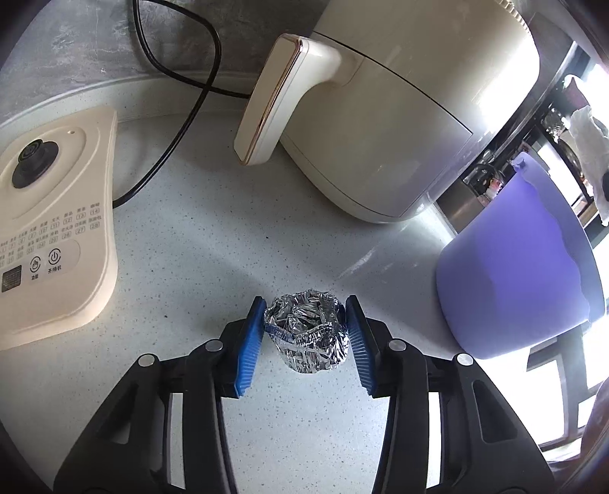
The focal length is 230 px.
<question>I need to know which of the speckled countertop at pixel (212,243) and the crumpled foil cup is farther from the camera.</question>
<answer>speckled countertop</answer>
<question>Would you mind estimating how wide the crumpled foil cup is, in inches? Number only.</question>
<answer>1.5</answer>
